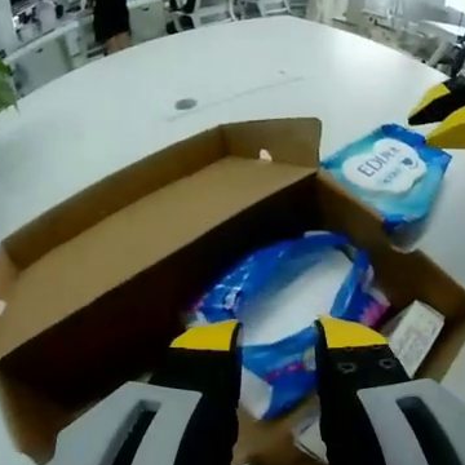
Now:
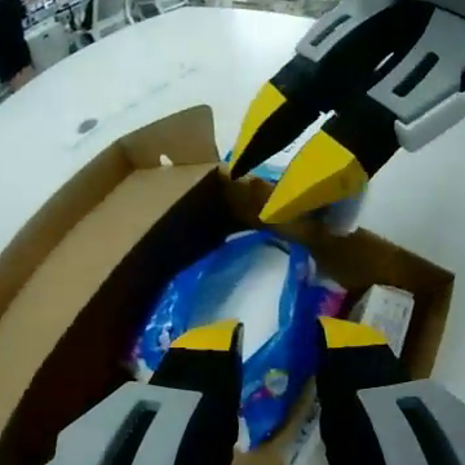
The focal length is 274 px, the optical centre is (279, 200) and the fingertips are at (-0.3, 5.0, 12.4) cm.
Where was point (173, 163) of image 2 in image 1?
[272, 159]
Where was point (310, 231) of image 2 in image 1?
[378, 243]
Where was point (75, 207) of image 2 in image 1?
[163, 174]
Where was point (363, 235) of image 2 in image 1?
[418, 256]
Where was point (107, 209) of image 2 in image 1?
[195, 184]
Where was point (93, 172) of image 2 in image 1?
[189, 148]
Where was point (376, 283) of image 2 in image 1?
[417, 299]
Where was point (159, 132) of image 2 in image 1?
[265, 129]
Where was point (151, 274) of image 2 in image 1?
[236, 244]
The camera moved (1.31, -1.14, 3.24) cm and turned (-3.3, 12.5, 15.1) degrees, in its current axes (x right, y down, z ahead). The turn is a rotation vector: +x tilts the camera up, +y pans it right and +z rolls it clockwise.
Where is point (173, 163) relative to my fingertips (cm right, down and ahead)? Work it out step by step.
In image 1: (272, 159)
Lens distortion: too large to triangulate
Depth ≈ 20.2 cm
Right of the camera ≈ -8.3 cm
Down from the camera ≈ -2.9 cm
Offset = (right, down, depth) - fingertips = (-8.3, -2.9, 20.2) - (-0.3, 5.0, 12.4) = (-8.0, -7.9, 7.8) cm
Is that point where the fingertips would close? no
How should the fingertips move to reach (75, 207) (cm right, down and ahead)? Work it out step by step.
In image 1: (163, 174)
Lens distortion: too large to triangulate
Depth ≈ 20.9 cm
Right of the camera ≈ -19.6 cm
Down from the camera ≈ 0.6 cm
Offset = (right, down, depth) - fingertips = (-19.6, 0.6, 20.9) - (-0.3, 5.0, 12.4) = (-19.3, -4.4, 8.5) cm
Is that point where the fingertips would close? no
